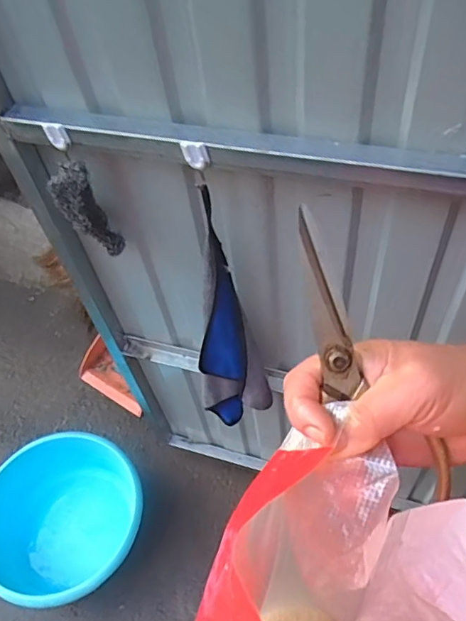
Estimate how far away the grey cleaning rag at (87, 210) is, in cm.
66.4
